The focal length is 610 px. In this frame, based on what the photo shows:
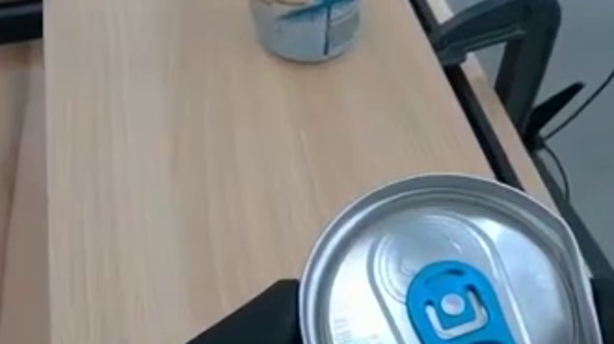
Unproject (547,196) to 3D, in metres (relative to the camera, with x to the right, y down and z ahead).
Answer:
(0.128, 0.013, 0.307)

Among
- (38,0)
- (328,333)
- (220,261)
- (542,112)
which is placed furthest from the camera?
(542,112)

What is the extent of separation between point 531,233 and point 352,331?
0.04 m

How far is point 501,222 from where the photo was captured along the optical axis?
10.3 cm

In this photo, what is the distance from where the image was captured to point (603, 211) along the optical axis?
1.24 metres

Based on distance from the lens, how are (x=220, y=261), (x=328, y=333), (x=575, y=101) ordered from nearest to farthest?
(x=328, y=333) < (x=220, y=261) < (x=575, y=101)

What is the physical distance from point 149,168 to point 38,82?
0.14m

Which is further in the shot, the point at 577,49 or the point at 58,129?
the point at 577,49

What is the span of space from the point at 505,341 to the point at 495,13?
29.0cm

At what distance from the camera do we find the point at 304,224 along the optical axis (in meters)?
0.27

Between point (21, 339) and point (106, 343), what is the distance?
0.248 ft

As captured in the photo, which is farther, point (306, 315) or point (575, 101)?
point (575, 101)

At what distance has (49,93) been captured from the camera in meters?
0.32

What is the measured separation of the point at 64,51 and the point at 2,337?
14.5cm

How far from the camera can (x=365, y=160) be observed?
11.09 inches

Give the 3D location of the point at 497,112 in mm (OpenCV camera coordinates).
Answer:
(110, -35, 338)

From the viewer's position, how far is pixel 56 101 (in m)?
0.32

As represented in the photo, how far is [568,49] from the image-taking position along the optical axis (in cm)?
153.5

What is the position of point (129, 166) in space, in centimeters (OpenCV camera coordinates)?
(-7.9, -0.2, 29.0)

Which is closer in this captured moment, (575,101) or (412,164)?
(412,164)

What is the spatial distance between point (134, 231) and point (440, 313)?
0.652ft

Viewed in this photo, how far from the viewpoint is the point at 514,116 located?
1.361ft

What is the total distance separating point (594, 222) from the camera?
4.033 feet
